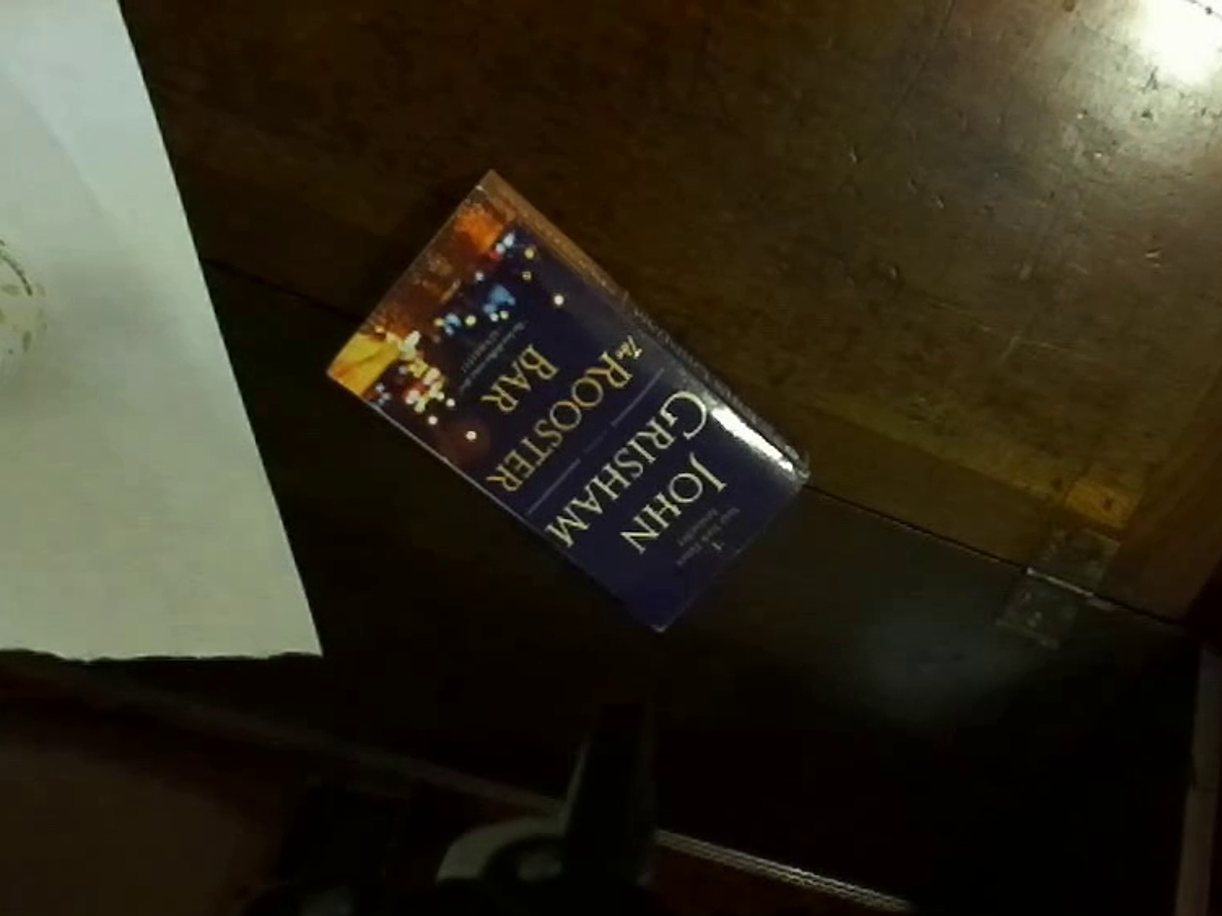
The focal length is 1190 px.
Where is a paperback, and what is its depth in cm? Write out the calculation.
Location: (570, 405)
Edges: (406, 269), (742, 552)
Apparent span = √((742 - 406)² + (552 - 269)²) = 439 px
Actual span ≈ 19.3 cm
Depth = focal length × actual span / apparent span = 1190 × 19.3 / 439 = 52.3 cm
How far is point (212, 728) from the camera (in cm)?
61.1
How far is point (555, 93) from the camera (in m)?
0.494
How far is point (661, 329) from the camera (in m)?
0.539
